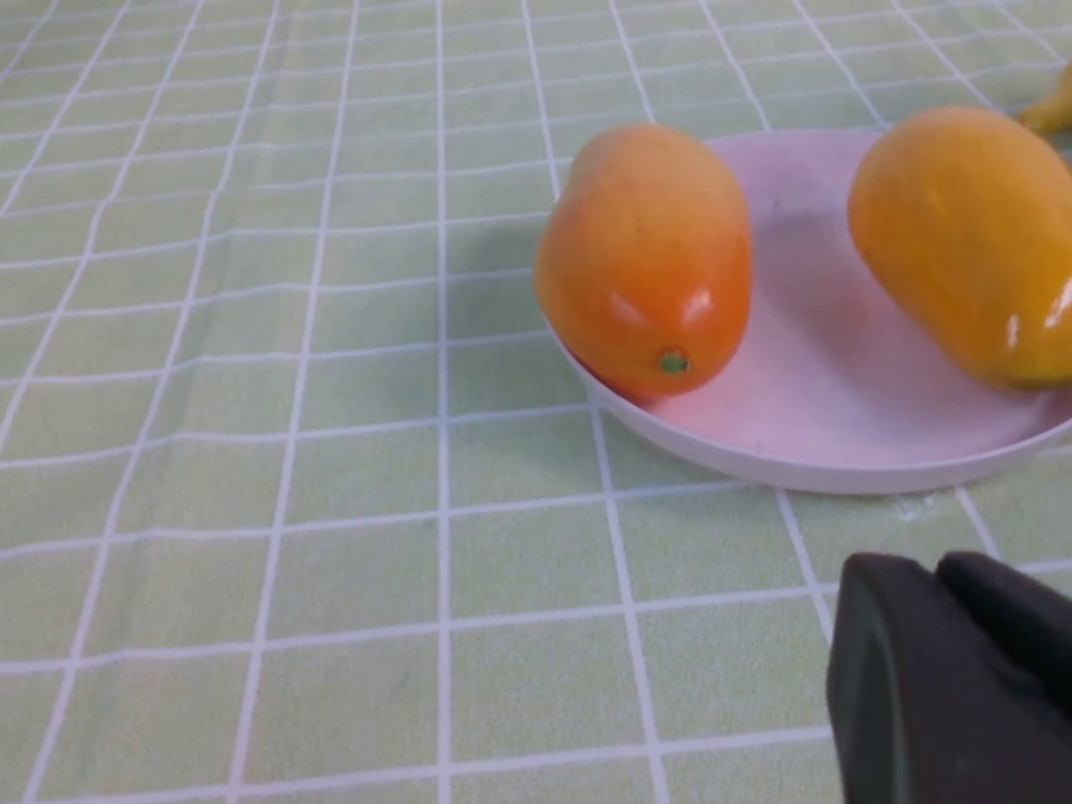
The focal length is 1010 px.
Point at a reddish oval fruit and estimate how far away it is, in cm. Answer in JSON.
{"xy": [645, 253], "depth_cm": 28.2}
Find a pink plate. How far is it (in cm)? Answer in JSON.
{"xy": [804, 402], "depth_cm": 31.2}
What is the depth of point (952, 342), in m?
0.292
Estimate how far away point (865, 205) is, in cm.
32.6
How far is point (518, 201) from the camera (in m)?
0.419
